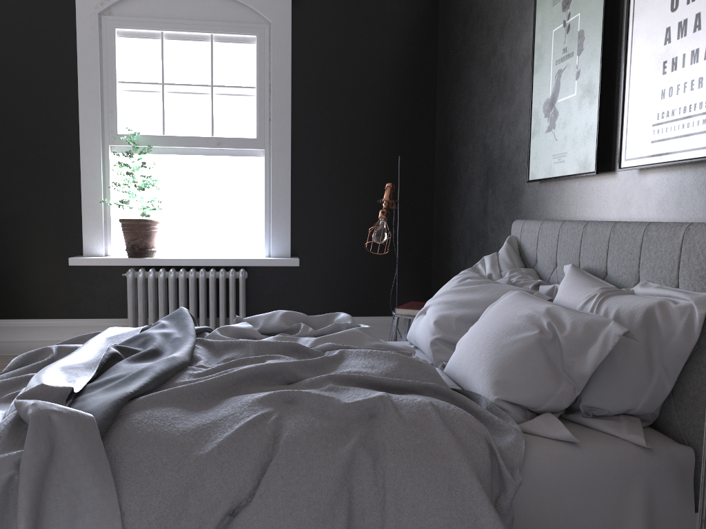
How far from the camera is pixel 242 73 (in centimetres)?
552

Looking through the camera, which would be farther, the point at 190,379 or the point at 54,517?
the point at 190,379

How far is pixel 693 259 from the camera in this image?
6.71 ft

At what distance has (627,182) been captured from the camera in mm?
2713

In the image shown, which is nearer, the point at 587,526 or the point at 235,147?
the point at 587,526

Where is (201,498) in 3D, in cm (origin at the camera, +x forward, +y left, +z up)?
(172, 43, -62)

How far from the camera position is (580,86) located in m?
3.02

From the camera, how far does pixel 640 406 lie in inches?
83.2

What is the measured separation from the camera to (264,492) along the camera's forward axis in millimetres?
1734

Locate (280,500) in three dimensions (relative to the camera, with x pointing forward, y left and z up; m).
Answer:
(1.72, 0.20, -0.63)

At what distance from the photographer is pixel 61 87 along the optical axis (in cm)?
541

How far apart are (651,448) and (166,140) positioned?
15.5 ft

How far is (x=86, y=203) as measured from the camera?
541cm

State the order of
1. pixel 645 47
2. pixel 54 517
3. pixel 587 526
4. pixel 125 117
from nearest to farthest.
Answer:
1. pixel 54 517
2. pixel 587 526
3. pixel 645 47
4. pixel 125 117

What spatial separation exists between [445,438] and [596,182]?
1.70m

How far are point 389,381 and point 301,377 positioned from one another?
35 cm

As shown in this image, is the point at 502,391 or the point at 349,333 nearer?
the point at 502,391

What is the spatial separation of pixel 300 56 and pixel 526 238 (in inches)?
128

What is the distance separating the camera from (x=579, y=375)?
6.83ft

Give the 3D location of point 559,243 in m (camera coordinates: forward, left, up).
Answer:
(3.00, -1.01, 0.16)

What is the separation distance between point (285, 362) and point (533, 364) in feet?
3.01

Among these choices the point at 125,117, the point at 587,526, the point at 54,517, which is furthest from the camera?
the point at 125,117

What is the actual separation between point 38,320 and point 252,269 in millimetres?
1990
